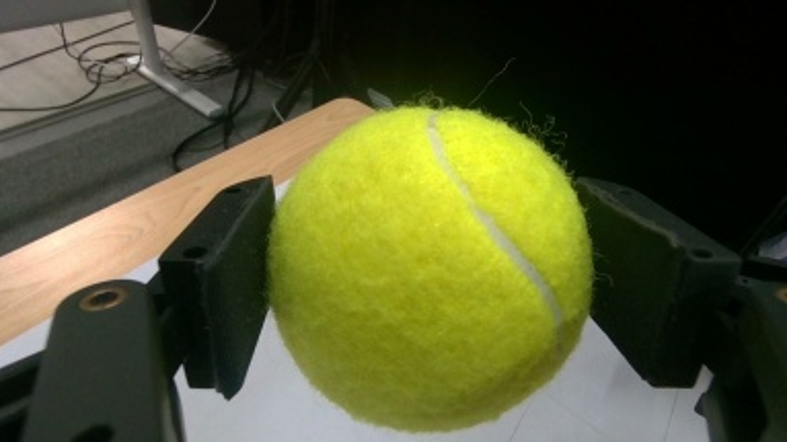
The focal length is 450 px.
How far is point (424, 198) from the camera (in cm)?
7.8
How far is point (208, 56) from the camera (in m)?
1.989
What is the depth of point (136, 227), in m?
0.410
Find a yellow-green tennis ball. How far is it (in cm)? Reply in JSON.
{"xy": [432, 272], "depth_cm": 7.7}
